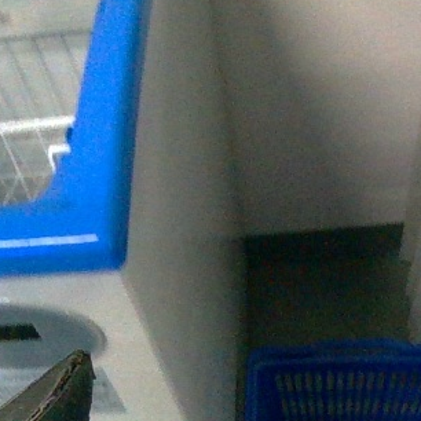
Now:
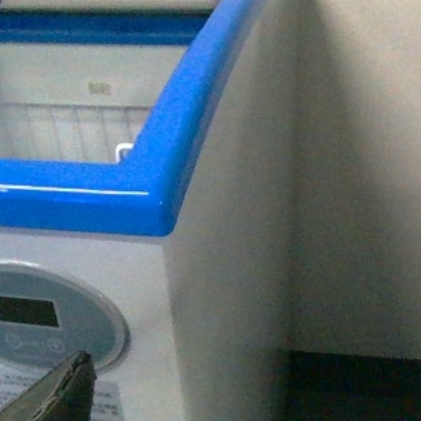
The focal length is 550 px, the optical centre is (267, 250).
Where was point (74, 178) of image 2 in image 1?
[24, 229]
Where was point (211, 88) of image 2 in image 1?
[127, 95]
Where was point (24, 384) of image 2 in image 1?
[21, 379]
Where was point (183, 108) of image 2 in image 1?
[106, 127]
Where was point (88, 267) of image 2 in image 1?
[57, 296]
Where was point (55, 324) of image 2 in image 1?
[38, 337]
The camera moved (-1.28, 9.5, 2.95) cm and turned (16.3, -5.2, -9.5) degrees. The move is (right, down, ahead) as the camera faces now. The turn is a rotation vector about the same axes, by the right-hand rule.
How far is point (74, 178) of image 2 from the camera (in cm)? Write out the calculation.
Match in image 1: (24, 229)
Lens distortion: small
Without the rotation = (24, 229) rotated by (-16.3, 5.2, 9.5) degrees = (71, 350)
Disparity in y = 350 − 178 = 172 px
Pixels from centre = 350 − 250 = 100 px
Depth = (focal length × move down − pixels from centre × move ahead) / disparity = (550 × 9.5 − 100 × 2.95) / 172 = (5225 − 295) / 172 = 4930 / 172 = 28.7 cm
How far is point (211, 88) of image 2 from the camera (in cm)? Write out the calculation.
Match in image 1: (127, 95)
Lens distortion: small
Without the rotation = (127, 95) rotated by (-16.3, 5.2, 9.5) degrees = (197, 240)
Disparity in y = 240 − 88 = 152 px
Pixels from centre = 240 − 250 = -10 px
Depth = (focal length × move down − pixels from centre × move ahead) / disparity = (550 × 9.5 − (-10) × 2.95) / 152 = (5225 − (-29.5)) / 152 = 5254.5 / 152 = 34.6 cm
